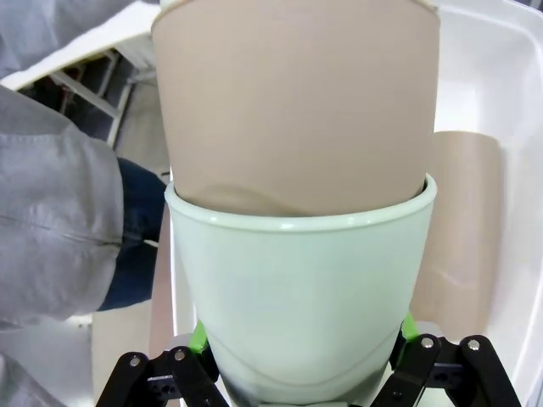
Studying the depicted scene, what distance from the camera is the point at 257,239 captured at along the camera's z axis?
0.222 ft

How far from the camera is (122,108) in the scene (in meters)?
1.85

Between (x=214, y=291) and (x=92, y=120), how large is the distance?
226.9 centimetres

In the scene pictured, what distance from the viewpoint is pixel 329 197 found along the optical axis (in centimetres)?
6.7

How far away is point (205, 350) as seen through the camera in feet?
0.35

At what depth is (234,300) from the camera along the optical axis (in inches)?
3.11

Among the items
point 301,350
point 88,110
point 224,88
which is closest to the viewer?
point 224,88

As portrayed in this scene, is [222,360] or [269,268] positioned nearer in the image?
[269,268]

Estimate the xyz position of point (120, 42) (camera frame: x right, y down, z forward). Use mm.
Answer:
(-437, -487, 671)

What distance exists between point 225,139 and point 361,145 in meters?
0.03

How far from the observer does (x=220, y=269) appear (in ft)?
0.25

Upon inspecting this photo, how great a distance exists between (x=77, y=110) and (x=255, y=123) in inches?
95.89

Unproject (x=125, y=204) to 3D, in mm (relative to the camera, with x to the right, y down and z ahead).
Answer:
(-284, -27, 524)

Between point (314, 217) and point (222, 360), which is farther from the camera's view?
point (222, 360)

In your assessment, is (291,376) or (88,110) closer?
(291,376)

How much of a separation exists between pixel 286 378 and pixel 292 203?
5.8cm

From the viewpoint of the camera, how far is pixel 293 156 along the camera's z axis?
0.06 m

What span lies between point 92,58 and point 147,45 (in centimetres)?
90.1

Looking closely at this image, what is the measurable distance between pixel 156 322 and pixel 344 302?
0.46m

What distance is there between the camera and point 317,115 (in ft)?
0.20

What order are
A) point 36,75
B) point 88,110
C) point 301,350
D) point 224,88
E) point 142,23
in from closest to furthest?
point 224,88 → point 301,350 → point 142,23 → point 36,75 → point 88,110

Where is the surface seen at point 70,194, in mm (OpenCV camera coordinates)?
(-320, -38, 397)

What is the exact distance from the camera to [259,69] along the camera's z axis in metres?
0.06
